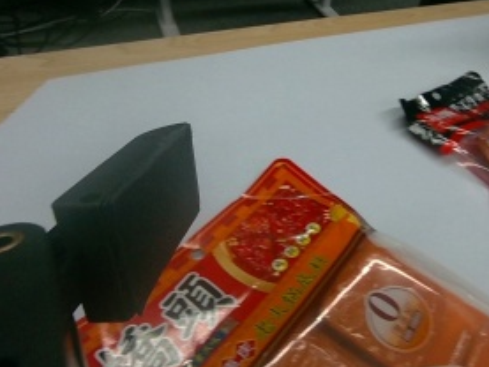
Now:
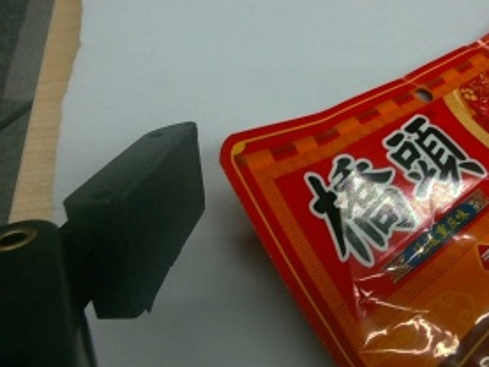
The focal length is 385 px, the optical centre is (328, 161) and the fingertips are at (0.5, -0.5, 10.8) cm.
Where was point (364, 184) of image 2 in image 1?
[144, 342]
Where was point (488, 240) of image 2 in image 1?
[228, 355]
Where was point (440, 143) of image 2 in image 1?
[204, 290]
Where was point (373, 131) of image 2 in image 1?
[153, 298]
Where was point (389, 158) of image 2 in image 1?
[163, 316]
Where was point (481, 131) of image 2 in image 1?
[237, 270]
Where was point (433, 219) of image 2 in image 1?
[193, 351]
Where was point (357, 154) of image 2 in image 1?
[140, 321]
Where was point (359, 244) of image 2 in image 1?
out of view
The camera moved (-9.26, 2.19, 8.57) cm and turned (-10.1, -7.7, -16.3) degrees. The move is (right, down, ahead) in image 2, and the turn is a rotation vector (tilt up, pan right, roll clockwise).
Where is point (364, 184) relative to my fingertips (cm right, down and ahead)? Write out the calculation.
Same point in image 1: (144, 342)
Lens distortion: small
With the camera's turn undone = (144, 342) rotated by (10.1, 7.7, 16.3) degrees = (182, 213)
Shift in x = 182 − 364 = -182 px
Pixels from centre = 182 − 328 = -146 px
Depth = (focal length × move right − pixels from centre × move ahead) / shift = (385 × (-9.26) − (-146) × 8.57) / (-182) = (-3565.1 − (-1251.22)) / (-182) = -2313.88 / (-182) = 12.7 cm
Right of the camera = (x − centre x) × depth / focal length = (364 − 328) × 12.7 / 385 = 1.2 cm
Down from the camera = (y − centre y) × depth / focal length = (184 − 161) × 12.7 / 385 = 0.8 cm
Offset = (right, down, depth) − fingertips = (1.2, 0.8, 12.7) − (0.5, -0.5, 10.8) = (0.7, 1.3, 1.9) cm
Between the fingers? maybe
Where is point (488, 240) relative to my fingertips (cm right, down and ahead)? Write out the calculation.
Same point in image 1: (228, 355)
Lens distortion: small
With the camera's turn undone = (228, 355) rotated by (10.1, 7.7, 16.3) degrees = (249, 247)
Shift in x = 249 − 488 = -239 px
Pixels from centre = 249 − 328 = -79 px
Depth = (focal length × move right − pixels from centre × move ahead) / shift = (385 × (-9.26) − (-79) × 8.57) / (-239) = (-3565.1 − (-677.03)) / (-239) = -2888.07 / (-239) = 12.1 cm
Right of the camera = (x − centre x) × depth / focal length = (488 − 328) × 12.1 / 385 = 5.0 cm
Down from the camera = (y − centre y) × depth / focal length = (240 − 161) × 12.1 / 385 = 2.5 cm
Offset = (right, down, depth) − fingertips = (5.0, 2.5, 12.1) − (0.5, -0.5, 10.8) = (4.5, 3.0, 1.3) cm
Between the fingers? no
